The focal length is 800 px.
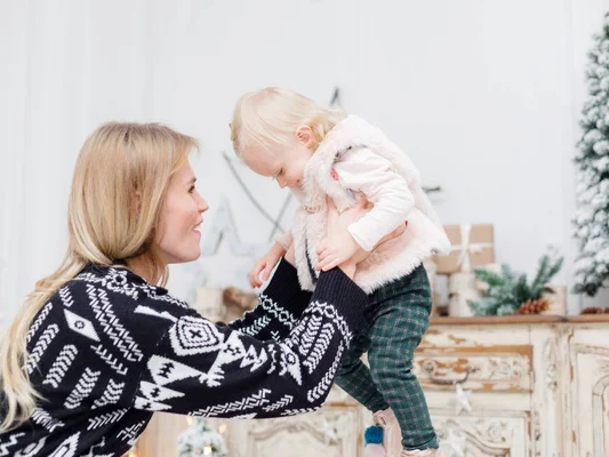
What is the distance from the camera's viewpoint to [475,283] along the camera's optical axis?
309 centimetres

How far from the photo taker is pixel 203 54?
406 centimetres

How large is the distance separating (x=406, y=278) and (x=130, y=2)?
2883 mm

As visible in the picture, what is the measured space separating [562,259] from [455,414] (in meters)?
0.71

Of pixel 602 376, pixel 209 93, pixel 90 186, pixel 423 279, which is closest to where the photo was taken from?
pixel 90 186

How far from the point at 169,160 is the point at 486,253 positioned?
2.00 metres

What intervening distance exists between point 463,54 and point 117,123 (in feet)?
7.73

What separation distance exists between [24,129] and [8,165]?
17 centimetres

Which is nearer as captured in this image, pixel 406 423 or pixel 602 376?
pixel 406 423

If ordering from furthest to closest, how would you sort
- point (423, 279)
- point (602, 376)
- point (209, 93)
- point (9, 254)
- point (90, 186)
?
point (209, 93) > point (9, 254) > point (602, 376) > point (423, 279) > point (90, 186)

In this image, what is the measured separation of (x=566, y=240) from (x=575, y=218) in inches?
10.3

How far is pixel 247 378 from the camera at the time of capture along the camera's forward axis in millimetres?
1263

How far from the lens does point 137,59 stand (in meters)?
4.01

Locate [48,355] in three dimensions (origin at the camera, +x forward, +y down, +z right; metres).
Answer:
(1.25, 0.20, -0.40)

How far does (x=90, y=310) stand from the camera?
1254 mm

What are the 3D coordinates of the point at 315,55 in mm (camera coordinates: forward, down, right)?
(3790, -818, 54)

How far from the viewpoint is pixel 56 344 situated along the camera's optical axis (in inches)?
49.2

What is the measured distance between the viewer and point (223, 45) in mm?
4023

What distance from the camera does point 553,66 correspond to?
131 inches

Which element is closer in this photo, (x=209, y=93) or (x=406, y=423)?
(x=406, y=423)

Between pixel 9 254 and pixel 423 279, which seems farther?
pixel 9 254

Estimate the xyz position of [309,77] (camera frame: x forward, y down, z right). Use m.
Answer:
(3.78, -0.71, 0.02)

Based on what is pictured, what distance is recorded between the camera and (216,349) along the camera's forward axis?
1269mm
